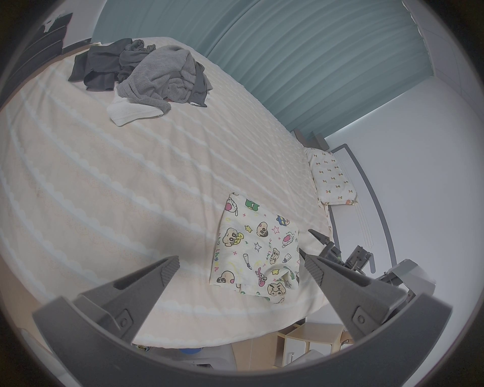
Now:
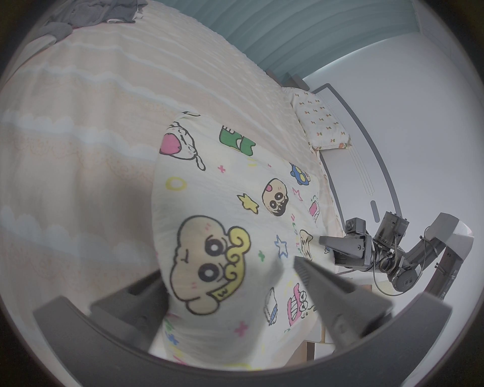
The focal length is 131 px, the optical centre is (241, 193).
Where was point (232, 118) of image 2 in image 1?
[255, 191]
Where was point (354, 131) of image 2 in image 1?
[362, 190]
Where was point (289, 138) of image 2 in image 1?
[293, 198]
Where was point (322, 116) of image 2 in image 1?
[334, 175]
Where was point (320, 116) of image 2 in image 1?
[332, 175]
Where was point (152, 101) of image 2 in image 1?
[223, 184]
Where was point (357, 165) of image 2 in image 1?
[360, 220]
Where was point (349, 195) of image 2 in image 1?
[350, 247]
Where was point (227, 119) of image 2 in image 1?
[252, 192]
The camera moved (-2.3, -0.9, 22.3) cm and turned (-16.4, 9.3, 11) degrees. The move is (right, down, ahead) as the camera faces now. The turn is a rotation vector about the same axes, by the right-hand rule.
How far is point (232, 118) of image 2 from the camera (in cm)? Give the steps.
Same point in image 1: (255, 191)
Lens distortion: too large to triangulate
Estimated depth ≈ 19.9 cm
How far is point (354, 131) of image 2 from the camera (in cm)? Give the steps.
Same point in image 1: (362, 190)
Lens distortion: too large to triangulate
Estimated depth ≈ 77.1 cm
